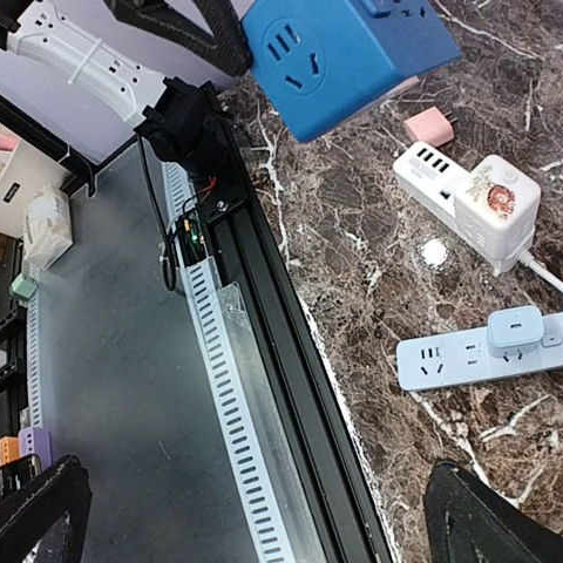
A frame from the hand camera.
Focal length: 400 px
Which is farther from the fingertips of the gripper in this image, the pink plug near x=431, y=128 or the adapter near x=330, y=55?
A) the adapter B) the pink plug
B)
Moving the adapter horizontally to reach the light blue power strip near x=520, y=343: right or left?
A) left B) right
B)
The adapter stays put; to reach it, must the light blue power strip move farther from the camera or closer to it?
A) closer B) farther
A)
quick one: in the image, would the pink plug go down or up to get to the light blue power strip?
A) up B) down
B)
